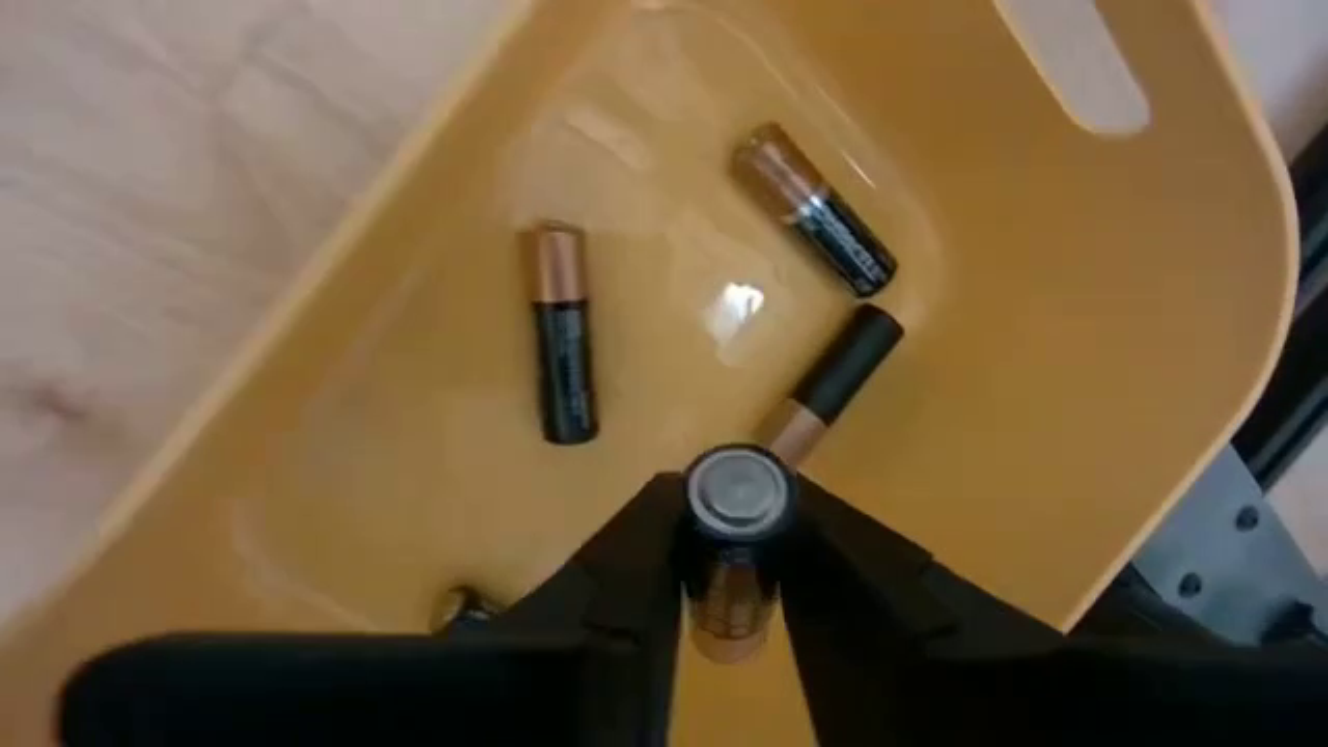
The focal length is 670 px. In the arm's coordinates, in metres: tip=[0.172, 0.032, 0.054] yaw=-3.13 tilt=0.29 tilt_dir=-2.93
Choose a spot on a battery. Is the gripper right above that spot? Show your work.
Battery: pixel (737, 521)
Going straight down, the gripper lands at: (639, 378)
Error right in the picture ~ -0.010 m (as if seen from straight overhead; perspective puts the point's pixel right of the landing spot)
Error up in the picture ~ 0.009 m (as if seen from straight overhead; perspective puts the point's pixel below the landing spot)
Picture right, in the arm's axes = (cos(yaw), sin(yaw)) = (cos(-3.13), sin(-3.13)) = (-1.000, -0.012)
Picture up, in the arm's axes = (-sin(yaw), cos(yaw)) = (0.012, -1.000)
Move = error right * picture right + error up * picture up = -0.010 * (-1.000, -0.012) + 0.009 * (0.012, -1.000) = (0.010, -0.009) m
Goal = tip + move = (0.172, 0.032) + (0.010, -0.009) = (0.182, 0.023) m
Distance to move = sqrt(0.010**2 + (-0.009)**2) = 0.013 m
Lined up (within 0.02 m)? 0.013 < 0.02, so yes
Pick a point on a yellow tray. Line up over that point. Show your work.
Yellow tray: pixel (1080, 353)
Going straight down, the gripper lands at: (639, 378)
Error right in the picture ~ 0.082 m
Error up in the picture ~ 0.014 m
Picture right, in the arm's axes = (cos(yaw), sin(yaw)) = (cos(-3.13), sin(-3.13)) = (-1.000, -0.012)
Picture up, in the arm's axes = (-sin(yaw), cos(yaw)) = (0.012, -1.000)
Move = error right * picture right + error up * picture up = 0.082 * (-1.000, -0.012) + 0.014 * (0.012, -1.000) = (-0.082, -0.015) m
Goal = tip + move = (0.172, 0.032) + (-0.082, -0.015) = (0.090, 0.017) m
Distance to move = sqrt((-0.082)**2 + (-0.015)**2) = 0.083 m
Lined up before the move (within 0.02 m)? 0.083 >= 0.02, so no
